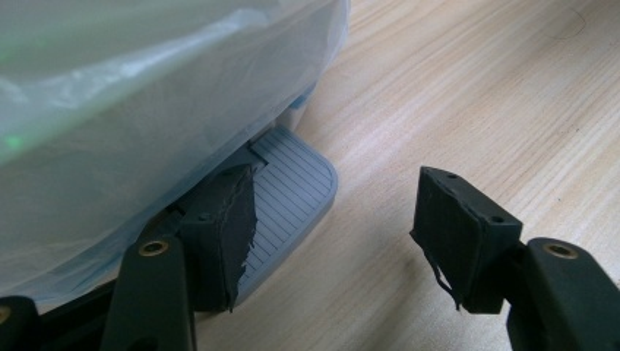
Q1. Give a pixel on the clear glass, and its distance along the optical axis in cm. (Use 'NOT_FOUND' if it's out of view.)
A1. NOT_FOUND

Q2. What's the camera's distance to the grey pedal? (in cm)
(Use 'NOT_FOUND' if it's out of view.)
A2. About 11.6 cm.

